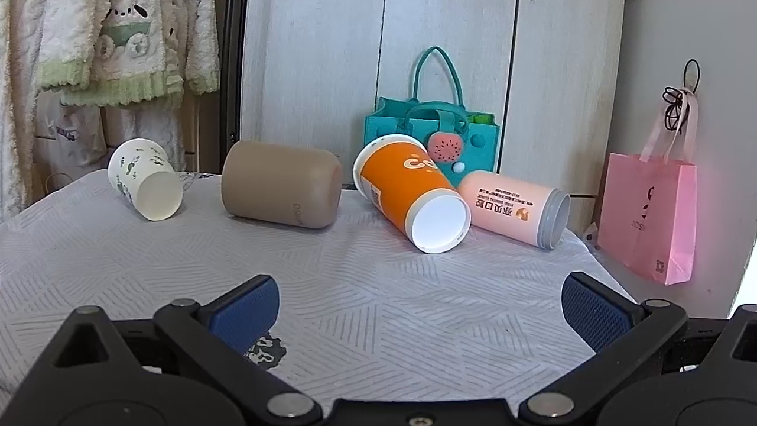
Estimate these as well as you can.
(1) Compared with the orange cup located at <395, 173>, is the grey-white patterned cover located at <379, 319> closer to the camera or farther from it?
Solution: closer
(2) Which way must the orange cup move to reach the pink paper bag located at <648, 210>, left or right?
Solution: right
(3) Which way along the image's horizontal axis does the pink paper bag located at <648, 210> need to go to meet the teal bag located at <454, 135>? Reply with left or right.
Solution: left
(4) Which way, closer to the camera or farther from it, must the pink paper bag located at <648, 210> be carried to arrive at the grey-white patterned cover located at <379, 319>?
Solution: closer
